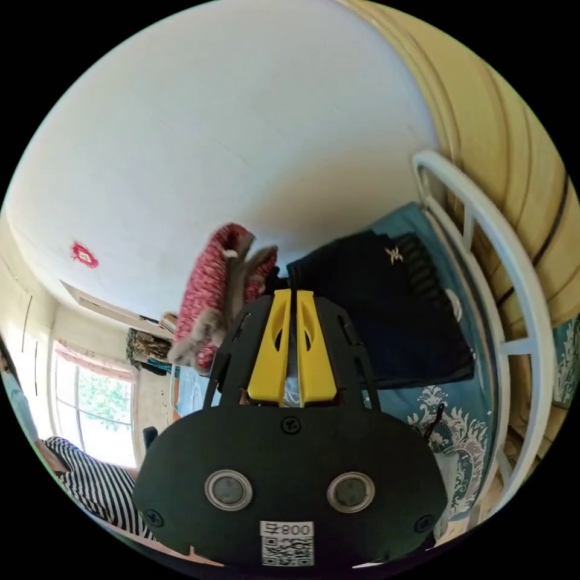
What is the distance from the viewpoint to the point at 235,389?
60 mm

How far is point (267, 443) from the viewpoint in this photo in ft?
0.131

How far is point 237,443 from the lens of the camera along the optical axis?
0.039 m

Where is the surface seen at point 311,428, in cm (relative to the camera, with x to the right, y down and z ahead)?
(0.6, 4.1, 4.4)

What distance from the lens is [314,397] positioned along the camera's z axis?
0.061 meters

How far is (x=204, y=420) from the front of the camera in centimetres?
4.4

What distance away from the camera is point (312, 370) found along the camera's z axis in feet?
0.229

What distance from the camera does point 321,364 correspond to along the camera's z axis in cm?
7.2

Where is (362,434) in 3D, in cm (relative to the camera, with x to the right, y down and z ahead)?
(2.3, 4.4, 4.1)

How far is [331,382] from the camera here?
65 mm

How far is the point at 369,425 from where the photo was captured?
0.143 feet

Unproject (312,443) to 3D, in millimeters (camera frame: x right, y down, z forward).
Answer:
(6, 44, 40)
